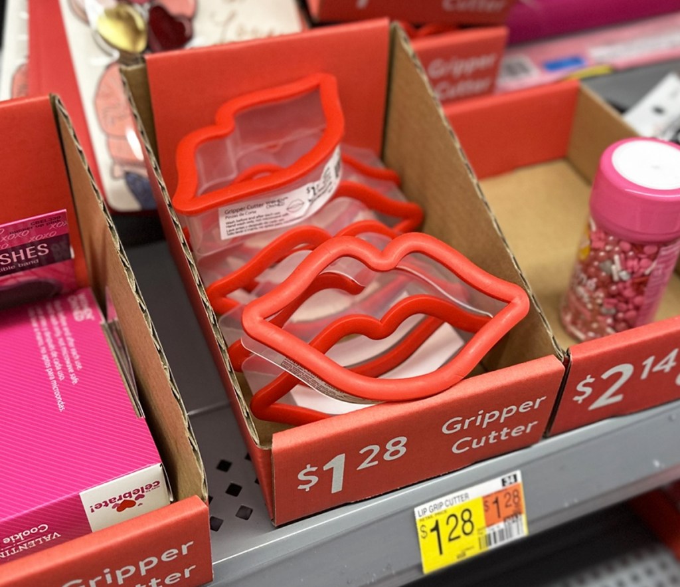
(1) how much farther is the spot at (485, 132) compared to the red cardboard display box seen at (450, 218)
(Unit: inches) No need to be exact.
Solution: 3
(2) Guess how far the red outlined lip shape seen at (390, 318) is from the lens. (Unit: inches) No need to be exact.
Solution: 18
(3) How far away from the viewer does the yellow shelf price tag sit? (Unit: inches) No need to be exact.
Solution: 18
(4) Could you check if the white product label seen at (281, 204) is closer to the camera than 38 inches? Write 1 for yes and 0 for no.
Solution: 1
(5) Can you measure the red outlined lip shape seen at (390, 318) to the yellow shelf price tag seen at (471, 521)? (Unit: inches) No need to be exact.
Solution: 3
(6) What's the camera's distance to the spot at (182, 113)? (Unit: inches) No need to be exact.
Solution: 20
